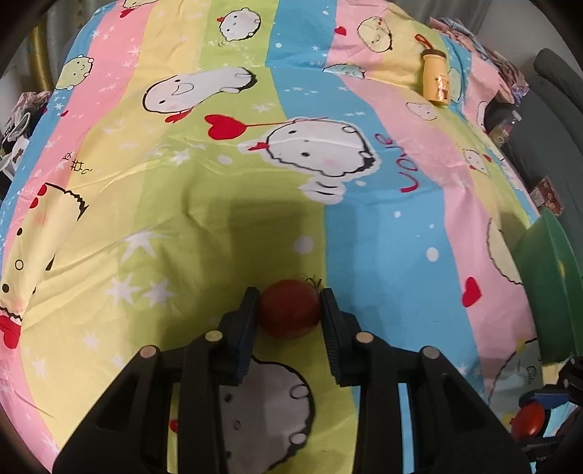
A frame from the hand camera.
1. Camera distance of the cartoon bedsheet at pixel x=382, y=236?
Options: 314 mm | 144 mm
144 mm
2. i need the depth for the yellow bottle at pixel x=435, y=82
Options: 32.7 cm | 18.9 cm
32.7 cm
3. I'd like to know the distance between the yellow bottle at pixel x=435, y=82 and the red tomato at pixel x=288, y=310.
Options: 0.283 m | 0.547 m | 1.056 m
0.547 m
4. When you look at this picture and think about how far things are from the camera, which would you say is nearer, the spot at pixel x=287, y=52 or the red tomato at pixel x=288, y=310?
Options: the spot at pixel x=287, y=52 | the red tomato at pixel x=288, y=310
the red tomato at pixel x=288, y=310
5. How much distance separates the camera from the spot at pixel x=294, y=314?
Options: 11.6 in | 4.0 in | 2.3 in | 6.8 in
4.0 in
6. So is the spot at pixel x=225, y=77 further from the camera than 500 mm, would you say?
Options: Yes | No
No
